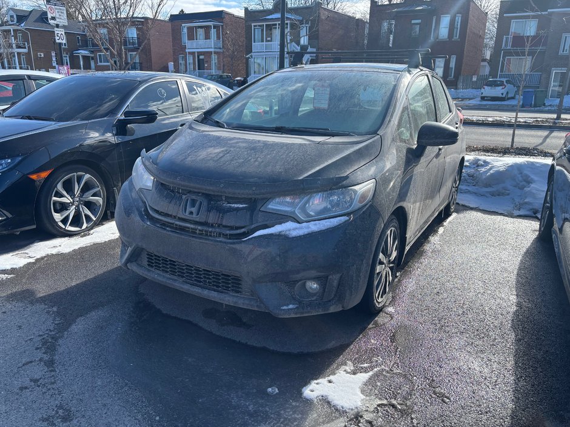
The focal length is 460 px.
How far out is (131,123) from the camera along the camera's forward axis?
5.19 m

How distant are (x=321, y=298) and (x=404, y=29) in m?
43.7

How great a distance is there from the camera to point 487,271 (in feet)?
13.8

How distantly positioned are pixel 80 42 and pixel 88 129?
2700 inches

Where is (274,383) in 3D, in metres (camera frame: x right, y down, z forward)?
(-0.06, 0.97, 2.62)

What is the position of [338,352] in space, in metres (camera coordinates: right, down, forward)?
(0.34, 0.88, 2.91)

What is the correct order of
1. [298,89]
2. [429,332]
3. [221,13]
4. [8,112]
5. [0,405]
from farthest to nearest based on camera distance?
[221,13] > [8,112] > [298,89] > [429,332] > [0,405]

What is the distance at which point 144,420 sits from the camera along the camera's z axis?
229cm

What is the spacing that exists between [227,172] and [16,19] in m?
70.6

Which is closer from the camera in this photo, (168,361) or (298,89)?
(168,361)

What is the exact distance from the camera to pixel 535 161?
7.19 m

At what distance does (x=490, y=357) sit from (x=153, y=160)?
2.63m

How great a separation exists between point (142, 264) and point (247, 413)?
4.40 feet

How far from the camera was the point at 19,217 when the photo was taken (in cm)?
422

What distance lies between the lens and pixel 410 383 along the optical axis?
2.63m

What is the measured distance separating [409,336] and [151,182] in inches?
81.5

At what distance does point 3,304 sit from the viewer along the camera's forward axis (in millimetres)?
3371

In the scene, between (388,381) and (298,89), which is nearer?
(388,381)

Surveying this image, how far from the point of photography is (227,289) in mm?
2840

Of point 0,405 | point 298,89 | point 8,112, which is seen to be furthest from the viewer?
point 8,112

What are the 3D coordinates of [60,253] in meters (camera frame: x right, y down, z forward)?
(-2.11, 0.38, 4.31)

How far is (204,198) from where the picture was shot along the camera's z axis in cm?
284
